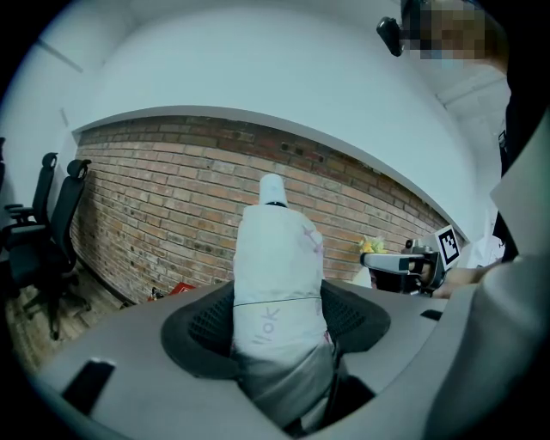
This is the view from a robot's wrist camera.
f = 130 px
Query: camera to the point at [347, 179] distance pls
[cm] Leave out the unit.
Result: 62.4
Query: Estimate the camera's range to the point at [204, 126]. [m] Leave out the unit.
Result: 0.534
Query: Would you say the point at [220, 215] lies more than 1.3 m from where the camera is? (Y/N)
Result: N
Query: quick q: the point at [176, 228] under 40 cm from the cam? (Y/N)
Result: N
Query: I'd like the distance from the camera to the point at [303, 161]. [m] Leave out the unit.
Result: 0.598
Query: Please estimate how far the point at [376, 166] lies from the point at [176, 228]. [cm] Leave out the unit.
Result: 108.9
